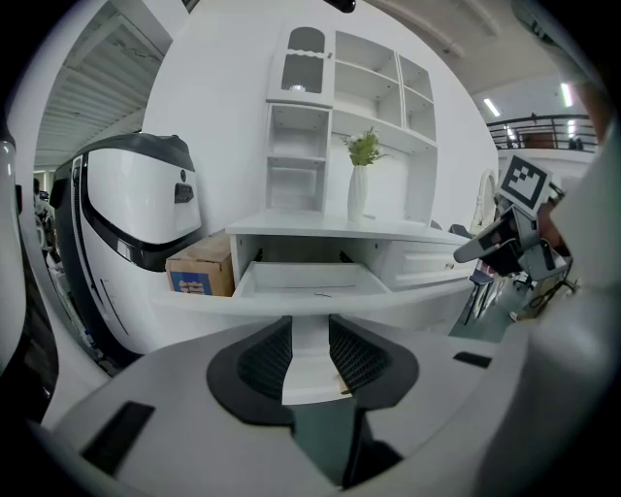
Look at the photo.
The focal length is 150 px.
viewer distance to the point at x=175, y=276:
0.275 meters
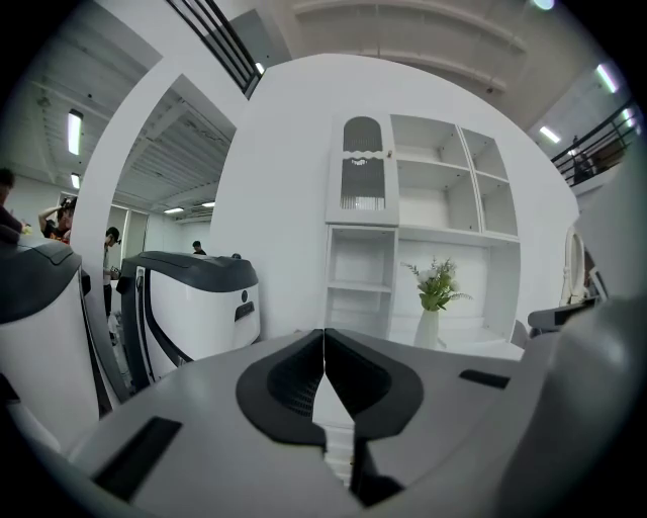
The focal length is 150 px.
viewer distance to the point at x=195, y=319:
0.402 meters
